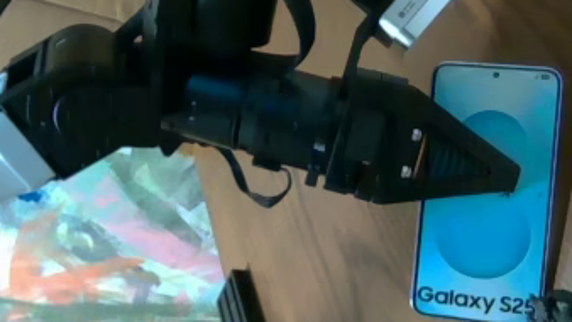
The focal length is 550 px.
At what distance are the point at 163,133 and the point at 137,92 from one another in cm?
3.5

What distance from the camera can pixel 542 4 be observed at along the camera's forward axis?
0.352m

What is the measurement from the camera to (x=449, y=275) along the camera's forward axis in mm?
311

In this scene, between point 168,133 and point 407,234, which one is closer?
point 168,133

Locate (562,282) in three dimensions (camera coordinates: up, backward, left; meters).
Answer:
(-0.065, -0.309, -0.148)

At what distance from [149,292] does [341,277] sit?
78.8 centimetres

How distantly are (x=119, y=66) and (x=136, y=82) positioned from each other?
1.2cm

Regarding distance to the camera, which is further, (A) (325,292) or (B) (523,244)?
(A) (325,292)

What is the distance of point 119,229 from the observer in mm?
1072

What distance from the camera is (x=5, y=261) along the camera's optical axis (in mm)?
1041

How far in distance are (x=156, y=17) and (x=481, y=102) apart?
18.0cm

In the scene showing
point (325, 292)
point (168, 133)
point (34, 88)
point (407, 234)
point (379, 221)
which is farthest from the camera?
point (325, 292)

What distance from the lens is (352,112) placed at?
0.914 feet

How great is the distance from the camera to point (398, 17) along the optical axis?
11.75 inches

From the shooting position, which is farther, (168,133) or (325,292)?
(325,292)

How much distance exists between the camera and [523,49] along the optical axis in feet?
1.172

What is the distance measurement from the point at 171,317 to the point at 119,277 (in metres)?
0.176

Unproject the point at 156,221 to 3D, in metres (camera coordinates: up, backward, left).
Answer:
(-0.120, -1.085, 0.260)

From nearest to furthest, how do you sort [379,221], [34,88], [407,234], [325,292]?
[34,88]
[407,234]
[379,221]
[325,292]

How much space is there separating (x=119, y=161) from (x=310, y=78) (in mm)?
765

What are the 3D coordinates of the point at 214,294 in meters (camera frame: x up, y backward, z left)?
(-0.297, -1.227, 0.163)

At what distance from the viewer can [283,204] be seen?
619mm

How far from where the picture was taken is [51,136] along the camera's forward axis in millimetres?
265
